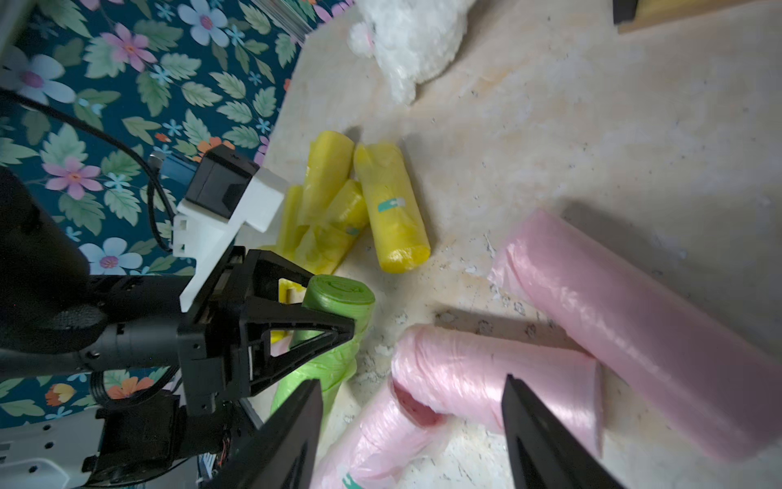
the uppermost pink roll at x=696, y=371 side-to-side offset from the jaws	12.3 cm to the right.
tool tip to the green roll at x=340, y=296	12.1 cm.
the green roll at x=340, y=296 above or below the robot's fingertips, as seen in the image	Above.
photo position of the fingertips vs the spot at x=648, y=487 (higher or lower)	Higher.
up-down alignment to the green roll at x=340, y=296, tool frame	3.9 cm down.
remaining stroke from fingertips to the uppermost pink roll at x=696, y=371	2.2 cm.
